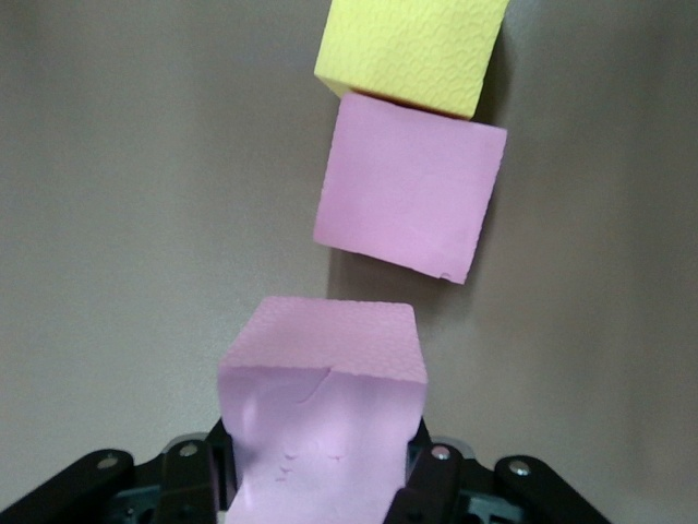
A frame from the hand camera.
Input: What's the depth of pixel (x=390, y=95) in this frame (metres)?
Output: Pixel (x=390, y=95) sits about 0.156 metres away.
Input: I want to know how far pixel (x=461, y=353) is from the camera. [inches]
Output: The camera is 9.4 inches from pixel (x=461, y=353).
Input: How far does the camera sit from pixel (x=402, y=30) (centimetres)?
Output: Somewhere near 15.0 centimetres.
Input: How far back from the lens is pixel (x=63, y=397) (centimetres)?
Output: It's about 25.9 centimetres away.
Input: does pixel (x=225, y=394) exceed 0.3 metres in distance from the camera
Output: No.
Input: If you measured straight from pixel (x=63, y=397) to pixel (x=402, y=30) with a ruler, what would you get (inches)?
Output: 11.0 inches or so.
